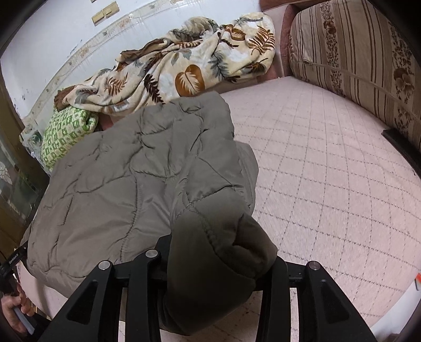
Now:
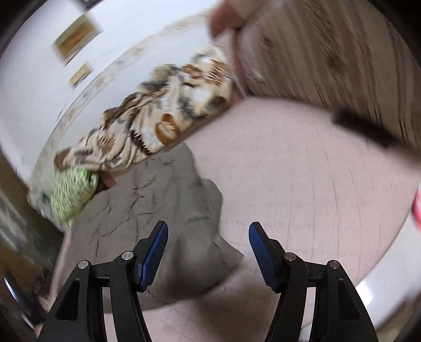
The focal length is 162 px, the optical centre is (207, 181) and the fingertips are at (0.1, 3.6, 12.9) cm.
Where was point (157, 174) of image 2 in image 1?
[174, 120]
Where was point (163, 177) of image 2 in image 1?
[182, 127]
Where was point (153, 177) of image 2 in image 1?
[168, 123]
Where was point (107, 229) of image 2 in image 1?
[87, 184]
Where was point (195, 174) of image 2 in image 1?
[230, 128]
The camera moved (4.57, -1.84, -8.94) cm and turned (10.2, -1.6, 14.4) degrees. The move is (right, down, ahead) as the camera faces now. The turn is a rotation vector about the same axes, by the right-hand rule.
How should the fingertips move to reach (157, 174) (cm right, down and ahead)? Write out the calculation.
Same point in image 1: (174, 120)
Lens distortion: too large to triangulate
Depth ≈ 32.2 cm
Right of the camera ≈ -10.4 cm
Down from the camera ≈ -1.5 cm
From the fingertips = (right, down, depth) - fingertips = (-10.4, -1.5, 32.2) - (0.1, 3.6, 12.9) = (-10.5, -5.1, 19.3) cm
Between the fingers? no
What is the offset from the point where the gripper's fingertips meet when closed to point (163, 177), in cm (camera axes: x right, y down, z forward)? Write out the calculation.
Same point in image 1: (182, 127)
Lens distortion: small
Corrected for the turn = (182, 127) rotated by (-10.2, 1.6, -14.4) degrees = (179, 164)
Disparity in x = 179 - 163 = 16 px
Pixels from centre = 179 - 207 = -28 px
Depth = (focal length * move right - pixels from centre * move ahead) / disparity = (162 * 4.57 - (-28) * (-8.94)) / 16 = (740.34 - 250.32) / 16 = 490.02 / 16 = 30.6 cm
Right of the camera ≈ -8.5 cm
Down from the camera ≈ -0.7 cm
From the fingertips = (right, down, depth) - fingertips = (-8.5, -0.7, 30.6) - (0.1, 3.6, 12.9) = (-8.6, -4.3, 17.7) cm
Between the fingers? no
